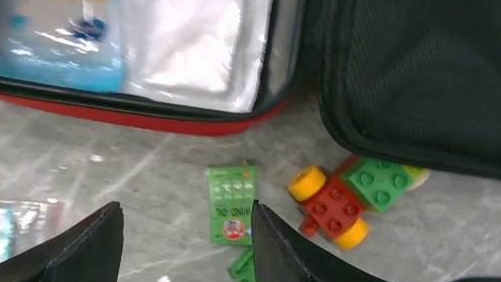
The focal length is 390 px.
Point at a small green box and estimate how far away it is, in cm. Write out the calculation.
Position in the image: (233, 190)
Edges: (231, 166), (235, 244)
Size in the image = sqrt((235 - 231)**2 + (244 - 166)**2) = 78 px
Physical size ~ 5.6 cm
Depth = focal length * physical size / size in the image = 390 * 5.6 / 78 = 28.0 cm
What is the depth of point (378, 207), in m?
0.26
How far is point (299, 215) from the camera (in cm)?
30.0
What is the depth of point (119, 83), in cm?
27.1
